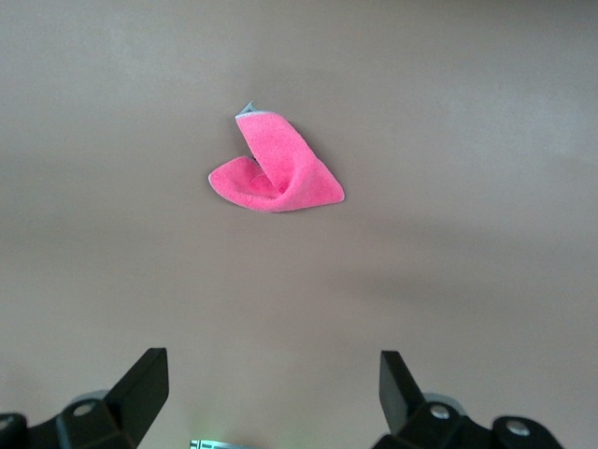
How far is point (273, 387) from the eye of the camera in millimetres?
633

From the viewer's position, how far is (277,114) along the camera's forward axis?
1.591 feet

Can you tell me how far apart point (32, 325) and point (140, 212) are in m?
0.283

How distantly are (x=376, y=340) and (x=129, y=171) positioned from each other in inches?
18.94

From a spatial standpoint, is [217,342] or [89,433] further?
[217,342]

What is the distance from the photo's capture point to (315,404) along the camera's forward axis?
0.642 meters

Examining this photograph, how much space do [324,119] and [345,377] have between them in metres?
0.434

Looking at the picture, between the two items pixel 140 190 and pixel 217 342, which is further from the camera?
pixel 217 342

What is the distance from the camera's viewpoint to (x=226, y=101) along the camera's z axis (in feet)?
1.703

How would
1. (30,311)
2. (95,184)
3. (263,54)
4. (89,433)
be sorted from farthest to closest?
(30,311), (95,184), (263,54), (89,433)

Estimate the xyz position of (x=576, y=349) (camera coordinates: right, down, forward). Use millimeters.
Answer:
(479, 215, 625)

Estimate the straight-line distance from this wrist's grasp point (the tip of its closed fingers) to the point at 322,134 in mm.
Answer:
418

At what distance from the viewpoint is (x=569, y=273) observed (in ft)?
1.935

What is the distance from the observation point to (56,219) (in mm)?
558

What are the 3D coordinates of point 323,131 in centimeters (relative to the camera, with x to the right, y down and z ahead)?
(3.3, -13.9, 53.0)

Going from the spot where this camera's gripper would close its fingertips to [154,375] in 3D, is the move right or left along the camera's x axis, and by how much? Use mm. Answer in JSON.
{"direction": "left", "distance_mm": 45}

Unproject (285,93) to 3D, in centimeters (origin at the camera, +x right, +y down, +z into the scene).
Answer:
(-2.3, -19.0, 51.7)

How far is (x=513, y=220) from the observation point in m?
0.567

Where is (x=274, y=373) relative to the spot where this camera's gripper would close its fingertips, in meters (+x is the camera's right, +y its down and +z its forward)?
(-0.036, 0.197, 0.464)

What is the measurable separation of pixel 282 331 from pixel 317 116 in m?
0.351

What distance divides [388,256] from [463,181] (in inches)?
6.40

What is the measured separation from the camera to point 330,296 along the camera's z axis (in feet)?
1.953

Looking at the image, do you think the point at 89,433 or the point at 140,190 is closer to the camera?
the point at 89,433

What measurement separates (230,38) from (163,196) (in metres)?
0.249

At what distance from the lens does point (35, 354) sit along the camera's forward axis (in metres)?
0.619

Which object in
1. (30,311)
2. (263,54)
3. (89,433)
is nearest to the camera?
(89,433)

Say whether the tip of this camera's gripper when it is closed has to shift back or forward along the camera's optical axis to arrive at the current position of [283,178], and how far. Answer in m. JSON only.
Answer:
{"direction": "forward", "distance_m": 0.334}
